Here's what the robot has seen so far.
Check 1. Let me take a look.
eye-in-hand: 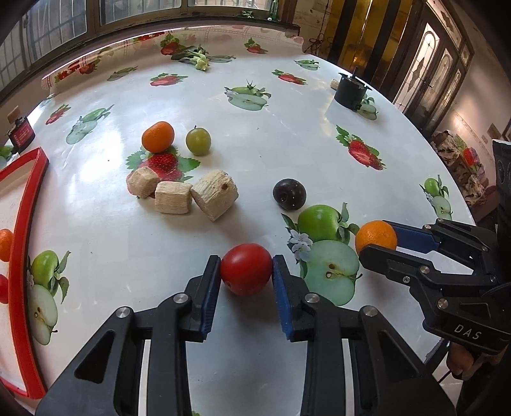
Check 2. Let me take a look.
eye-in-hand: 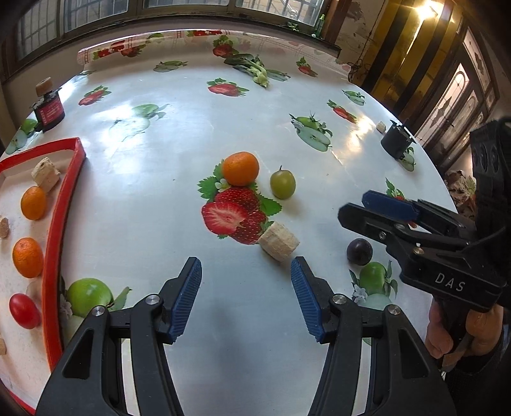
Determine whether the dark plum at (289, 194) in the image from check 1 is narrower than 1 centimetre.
No.
